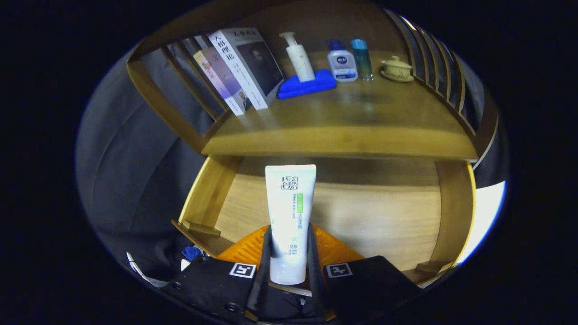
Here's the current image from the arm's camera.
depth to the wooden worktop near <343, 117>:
21 cm.
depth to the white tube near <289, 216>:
12 cm.
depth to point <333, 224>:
24 cm.
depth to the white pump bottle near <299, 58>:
25 cm.
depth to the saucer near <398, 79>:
22 cm.
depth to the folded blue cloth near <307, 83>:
28 cm.
